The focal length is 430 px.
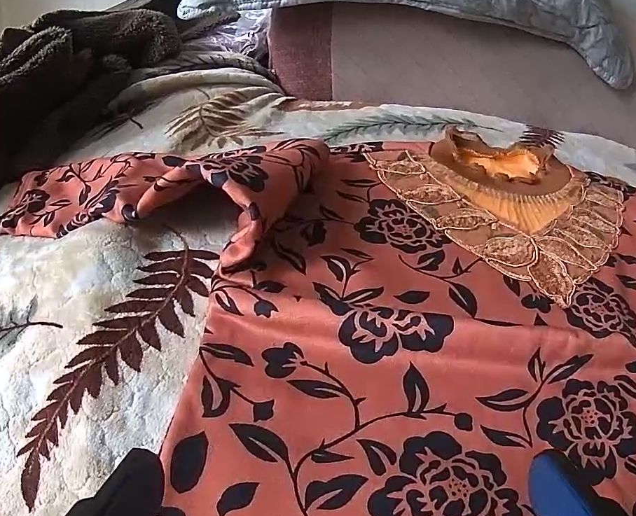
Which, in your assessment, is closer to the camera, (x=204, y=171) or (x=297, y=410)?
(x=297, y=410)

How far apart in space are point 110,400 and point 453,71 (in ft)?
1.881

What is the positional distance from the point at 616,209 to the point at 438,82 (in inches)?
12.18

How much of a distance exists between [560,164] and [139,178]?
428 mm

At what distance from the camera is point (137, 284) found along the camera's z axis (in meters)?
0.285

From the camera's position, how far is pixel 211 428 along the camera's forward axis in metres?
0.200

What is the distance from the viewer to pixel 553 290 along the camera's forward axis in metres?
0.284

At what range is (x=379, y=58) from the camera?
1.841ft

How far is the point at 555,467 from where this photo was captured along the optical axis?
86 millimetres

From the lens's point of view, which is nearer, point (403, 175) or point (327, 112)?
point (403, 175)

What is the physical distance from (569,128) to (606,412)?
1.668 ft

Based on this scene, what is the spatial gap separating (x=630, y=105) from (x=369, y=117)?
42.0 cm

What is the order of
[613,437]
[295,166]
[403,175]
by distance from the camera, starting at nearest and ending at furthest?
[613,437] → [295,166] → [403,175]

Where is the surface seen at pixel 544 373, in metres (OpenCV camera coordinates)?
(0.136, 0.066, 0.226)

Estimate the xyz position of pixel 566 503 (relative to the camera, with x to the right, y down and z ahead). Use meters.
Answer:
(0.058, 0.056, 0.076)

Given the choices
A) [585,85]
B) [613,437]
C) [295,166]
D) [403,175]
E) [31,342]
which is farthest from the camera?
[585,85]

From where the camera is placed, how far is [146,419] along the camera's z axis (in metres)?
0.213

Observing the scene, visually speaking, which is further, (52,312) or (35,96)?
(35,96)

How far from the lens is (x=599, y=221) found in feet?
1.164

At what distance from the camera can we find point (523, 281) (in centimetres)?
29.2

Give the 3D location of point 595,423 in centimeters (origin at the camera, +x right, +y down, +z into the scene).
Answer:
(16.0, 9.0, 19.6)

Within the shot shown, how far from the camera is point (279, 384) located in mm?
225

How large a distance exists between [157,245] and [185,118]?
0.228m
